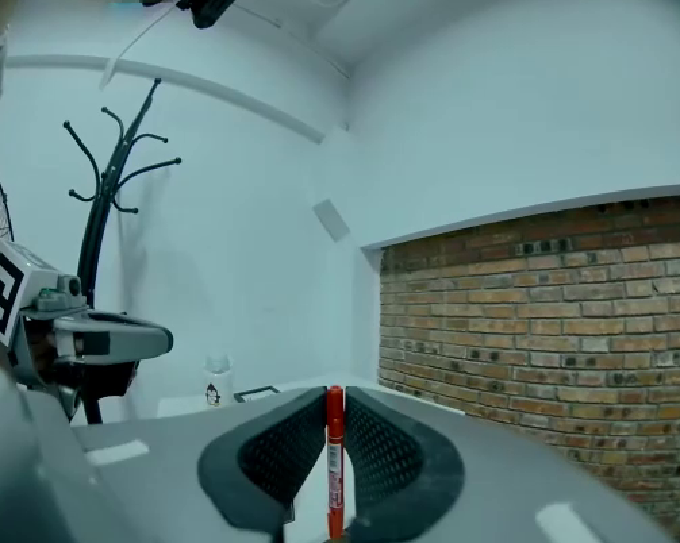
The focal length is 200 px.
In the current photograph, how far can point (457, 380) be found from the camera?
0.683 m

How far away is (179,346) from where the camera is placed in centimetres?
58.6

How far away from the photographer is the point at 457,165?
66.7 cm

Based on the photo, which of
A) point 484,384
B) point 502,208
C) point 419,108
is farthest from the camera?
point 419,108

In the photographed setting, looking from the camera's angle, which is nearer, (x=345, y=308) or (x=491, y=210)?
(x=491, y=210)

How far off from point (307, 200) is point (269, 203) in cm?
21.4

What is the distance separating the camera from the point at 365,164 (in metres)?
1.049

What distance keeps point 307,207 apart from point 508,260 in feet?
3.033

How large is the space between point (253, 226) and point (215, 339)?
1.603 ft

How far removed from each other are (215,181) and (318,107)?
803mm

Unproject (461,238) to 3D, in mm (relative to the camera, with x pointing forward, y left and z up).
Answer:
(777, -505, 144)

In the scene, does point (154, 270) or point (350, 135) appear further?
point (350, 135)

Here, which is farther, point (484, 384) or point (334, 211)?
point (334, 211)

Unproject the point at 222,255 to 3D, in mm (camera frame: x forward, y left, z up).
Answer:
(737, 460, 66)

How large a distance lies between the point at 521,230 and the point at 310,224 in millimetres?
918

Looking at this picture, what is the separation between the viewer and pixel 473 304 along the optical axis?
0.701 metres

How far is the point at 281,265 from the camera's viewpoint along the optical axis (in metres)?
0.899

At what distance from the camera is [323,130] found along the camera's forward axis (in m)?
1.077

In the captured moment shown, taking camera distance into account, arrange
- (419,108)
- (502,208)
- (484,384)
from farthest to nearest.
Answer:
(419,108)
(484,384)
(502,208)

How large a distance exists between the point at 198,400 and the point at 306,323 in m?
0.553

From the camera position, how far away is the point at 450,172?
2.255 ft

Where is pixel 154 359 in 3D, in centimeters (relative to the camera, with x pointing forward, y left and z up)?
(52.3, 64.6, -29.6)

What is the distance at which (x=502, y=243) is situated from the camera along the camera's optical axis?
650 millimetres
